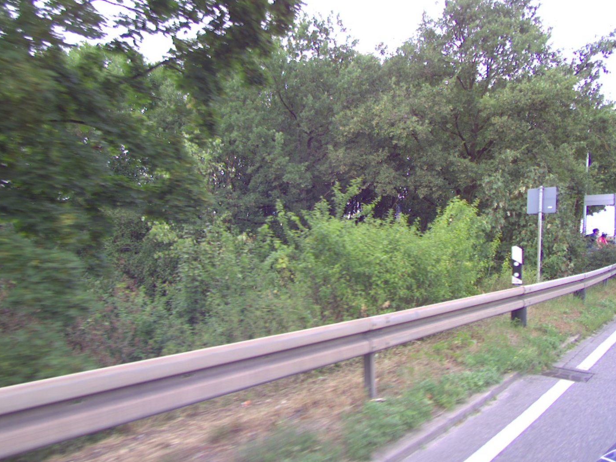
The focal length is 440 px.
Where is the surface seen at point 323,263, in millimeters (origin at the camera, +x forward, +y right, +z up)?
(8069, 271, -579)

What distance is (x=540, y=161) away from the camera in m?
14.6

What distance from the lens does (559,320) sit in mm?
7643

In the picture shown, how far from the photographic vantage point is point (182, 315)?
11271mm

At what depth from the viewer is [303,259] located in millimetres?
8498

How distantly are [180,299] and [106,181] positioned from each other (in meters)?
5.21

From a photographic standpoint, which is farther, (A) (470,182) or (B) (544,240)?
(A) (470,182)

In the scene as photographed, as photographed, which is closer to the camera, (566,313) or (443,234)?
(566,313)

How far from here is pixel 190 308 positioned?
11.1 m

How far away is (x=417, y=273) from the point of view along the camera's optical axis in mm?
8454

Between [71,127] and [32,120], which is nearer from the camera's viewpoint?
[32,120]

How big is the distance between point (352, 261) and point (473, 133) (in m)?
11.1

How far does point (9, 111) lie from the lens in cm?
426

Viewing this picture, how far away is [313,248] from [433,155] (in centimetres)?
791

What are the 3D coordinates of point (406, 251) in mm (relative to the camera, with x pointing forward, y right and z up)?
(7722, 1650, -343)

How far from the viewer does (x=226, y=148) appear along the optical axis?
20.5m

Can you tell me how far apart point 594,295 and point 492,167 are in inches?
182

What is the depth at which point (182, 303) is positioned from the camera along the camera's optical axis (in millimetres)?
10468

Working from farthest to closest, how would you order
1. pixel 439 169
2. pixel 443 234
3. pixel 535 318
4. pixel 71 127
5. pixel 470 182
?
pixel 470 182 → pixel 439 169 → pixel 443 234 → pixel 535 318 → pixel 71 127

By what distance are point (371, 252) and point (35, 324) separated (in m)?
13.0

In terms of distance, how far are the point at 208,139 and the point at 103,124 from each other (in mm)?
1991

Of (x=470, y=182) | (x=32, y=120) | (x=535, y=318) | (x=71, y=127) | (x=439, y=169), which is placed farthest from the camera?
(x=470, y=182)

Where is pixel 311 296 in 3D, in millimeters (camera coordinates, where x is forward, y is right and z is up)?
(8023, 53, -1156)
